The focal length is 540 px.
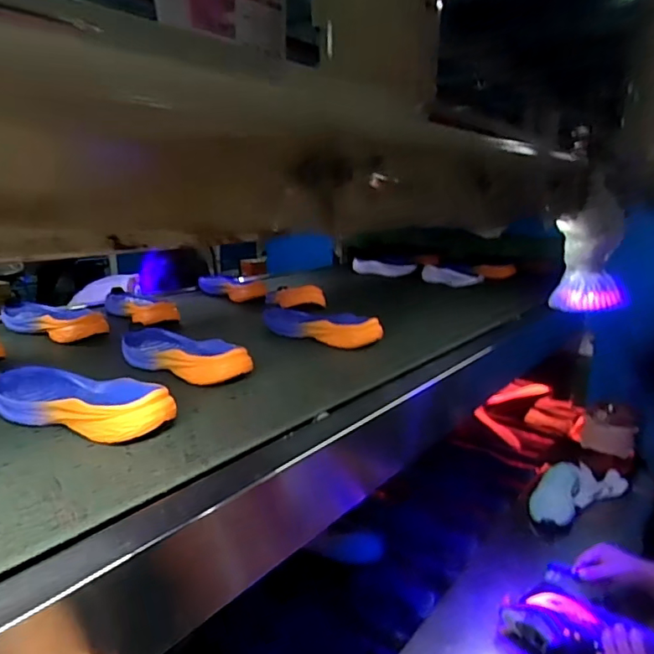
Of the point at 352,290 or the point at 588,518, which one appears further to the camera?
the point at 352,290

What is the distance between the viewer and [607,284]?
751 mm

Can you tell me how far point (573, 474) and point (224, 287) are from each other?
96.6cm

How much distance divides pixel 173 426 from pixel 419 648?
57.5cm

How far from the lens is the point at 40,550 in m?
0.376

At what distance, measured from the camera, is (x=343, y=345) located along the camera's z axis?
2.932 ft

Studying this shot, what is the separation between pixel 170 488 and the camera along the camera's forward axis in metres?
0.459

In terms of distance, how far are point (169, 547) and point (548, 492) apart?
2.831 feet

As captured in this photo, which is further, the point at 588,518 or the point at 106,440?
the point at 588,518

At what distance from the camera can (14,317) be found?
98.4 centimetres

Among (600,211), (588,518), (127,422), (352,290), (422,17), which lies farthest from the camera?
(352,290)

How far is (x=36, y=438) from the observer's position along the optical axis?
547 millimetres

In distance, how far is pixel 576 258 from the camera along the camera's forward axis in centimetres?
75.3

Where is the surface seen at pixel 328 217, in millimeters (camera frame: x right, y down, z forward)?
(1, -59, 292)

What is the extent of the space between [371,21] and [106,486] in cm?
110.1

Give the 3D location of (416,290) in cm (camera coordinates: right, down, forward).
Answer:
(27.0, -11.0, 163.1)

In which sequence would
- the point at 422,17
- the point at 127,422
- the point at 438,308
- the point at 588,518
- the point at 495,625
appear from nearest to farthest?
the point at 127,422 → the point at 495,625 → the point at 422,17 → the point at 588,518 → the point at 438,308

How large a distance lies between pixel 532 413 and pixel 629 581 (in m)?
0.997

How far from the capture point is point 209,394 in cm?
68.1

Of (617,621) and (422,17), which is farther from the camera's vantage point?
(422,17)

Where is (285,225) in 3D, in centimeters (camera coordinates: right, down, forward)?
(-2.1, -5.1, 27.2)

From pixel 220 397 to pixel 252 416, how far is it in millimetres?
78

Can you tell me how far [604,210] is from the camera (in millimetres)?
721
